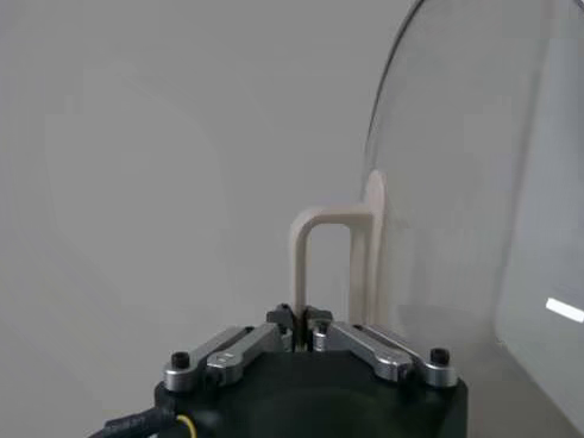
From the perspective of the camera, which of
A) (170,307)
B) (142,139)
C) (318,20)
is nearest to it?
(318,20)

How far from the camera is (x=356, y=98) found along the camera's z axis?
0.466 metres

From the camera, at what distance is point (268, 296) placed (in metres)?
0.527

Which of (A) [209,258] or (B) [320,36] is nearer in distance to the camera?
(B) [320,36]

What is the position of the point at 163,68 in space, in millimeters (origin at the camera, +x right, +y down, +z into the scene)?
(-156, -182, 467)

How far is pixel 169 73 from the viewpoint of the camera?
1.534 feet

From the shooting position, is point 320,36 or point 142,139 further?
point 142,139

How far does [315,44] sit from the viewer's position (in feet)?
1.491

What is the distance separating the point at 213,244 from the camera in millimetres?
514

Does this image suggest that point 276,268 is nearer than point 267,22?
No

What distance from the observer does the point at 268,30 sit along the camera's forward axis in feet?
1.485

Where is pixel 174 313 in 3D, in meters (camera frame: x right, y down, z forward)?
(-0.165, 0.132, 0.539)

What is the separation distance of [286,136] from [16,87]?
34.8 cm

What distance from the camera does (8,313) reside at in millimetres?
554

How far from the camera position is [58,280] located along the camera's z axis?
53.7 centimetres

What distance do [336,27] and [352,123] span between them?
109 mm

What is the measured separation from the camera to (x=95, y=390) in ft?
1.884

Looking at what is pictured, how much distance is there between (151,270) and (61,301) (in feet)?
0.488

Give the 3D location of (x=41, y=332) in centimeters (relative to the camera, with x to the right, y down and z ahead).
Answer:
(-37.1, 16.8, 55.7)

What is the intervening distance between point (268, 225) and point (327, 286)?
0.113m

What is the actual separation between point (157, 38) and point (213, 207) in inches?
8.38

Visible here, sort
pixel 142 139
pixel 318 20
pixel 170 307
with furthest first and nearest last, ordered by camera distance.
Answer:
pixel 170 307 → pixel 142 139 → pixel 318 20
